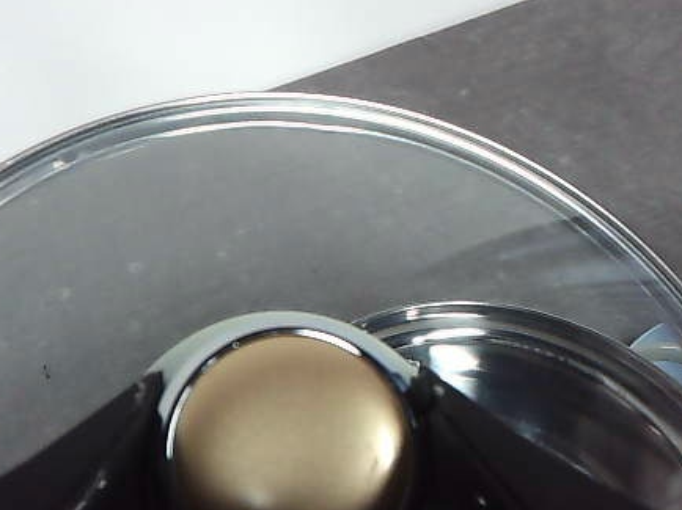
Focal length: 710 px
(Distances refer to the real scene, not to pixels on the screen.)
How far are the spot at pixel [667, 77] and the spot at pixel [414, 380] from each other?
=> approx. 75.7 centimetres
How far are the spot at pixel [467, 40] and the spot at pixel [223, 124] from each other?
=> approx. 73.5 centimetres
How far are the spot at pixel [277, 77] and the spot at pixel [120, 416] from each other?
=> approx. 71.7 centimetres
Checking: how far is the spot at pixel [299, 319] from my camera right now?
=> approx. 11.8 centimetres
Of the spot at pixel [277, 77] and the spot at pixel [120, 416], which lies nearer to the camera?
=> the spot at pixel [120, 416]
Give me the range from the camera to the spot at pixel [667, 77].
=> approx. 77.4 centimetres
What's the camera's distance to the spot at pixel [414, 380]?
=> approx. 12.3 centimetres
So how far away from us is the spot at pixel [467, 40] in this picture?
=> approx. 86.9 centimetres
